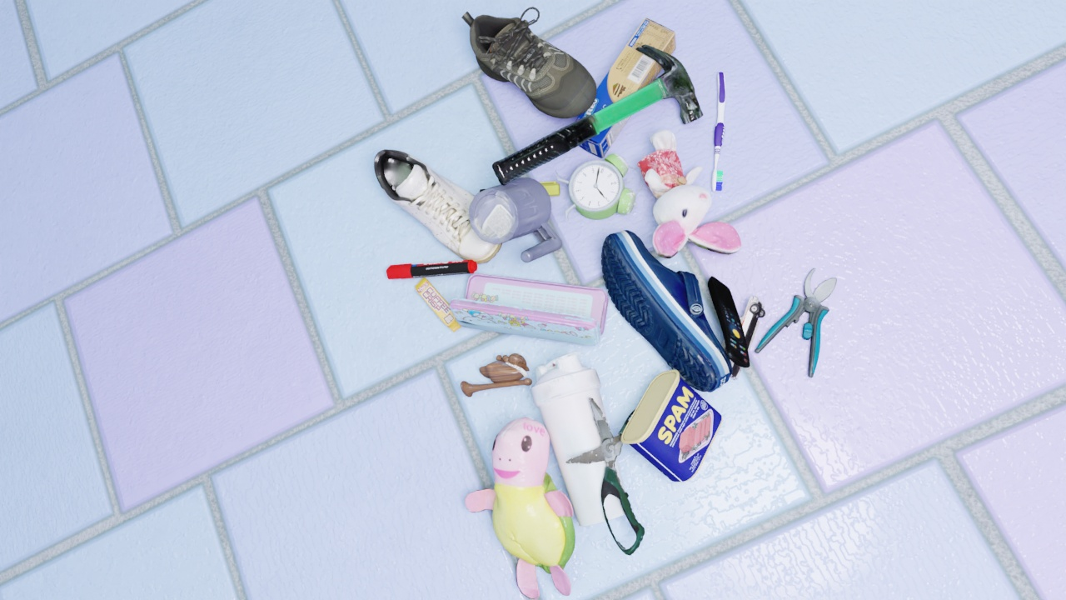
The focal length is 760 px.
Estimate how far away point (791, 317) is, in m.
1.022
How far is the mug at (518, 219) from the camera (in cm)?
109.1
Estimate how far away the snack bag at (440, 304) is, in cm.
114.4
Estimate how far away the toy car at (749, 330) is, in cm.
103.7
